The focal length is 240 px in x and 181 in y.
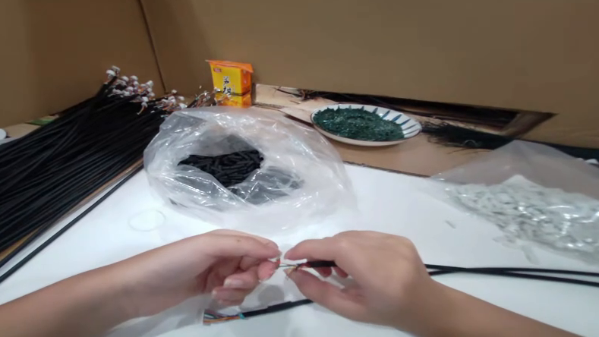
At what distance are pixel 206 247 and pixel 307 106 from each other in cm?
48.6

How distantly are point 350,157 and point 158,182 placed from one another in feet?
0.928

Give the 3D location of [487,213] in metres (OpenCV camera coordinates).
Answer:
(0.210, 0.071, 0.318)

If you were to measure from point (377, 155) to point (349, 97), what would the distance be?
261mm

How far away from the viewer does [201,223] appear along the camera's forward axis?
0.818ft

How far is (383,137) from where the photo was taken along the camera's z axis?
1.446 feet

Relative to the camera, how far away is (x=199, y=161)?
0.323 m

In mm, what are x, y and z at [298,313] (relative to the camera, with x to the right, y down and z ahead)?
(0, 154, 182)

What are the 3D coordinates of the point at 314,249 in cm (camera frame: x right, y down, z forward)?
(0.9, 6.7, 14.6)

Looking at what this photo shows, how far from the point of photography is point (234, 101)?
487 mm

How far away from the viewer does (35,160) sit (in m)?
0.244

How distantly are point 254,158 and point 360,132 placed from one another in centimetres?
20.2

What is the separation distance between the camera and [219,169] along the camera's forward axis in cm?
31.4

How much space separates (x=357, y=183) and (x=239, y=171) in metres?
0.162

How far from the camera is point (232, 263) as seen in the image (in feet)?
0.568

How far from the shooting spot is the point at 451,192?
349 millimetres

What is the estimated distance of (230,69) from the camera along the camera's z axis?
442 mm
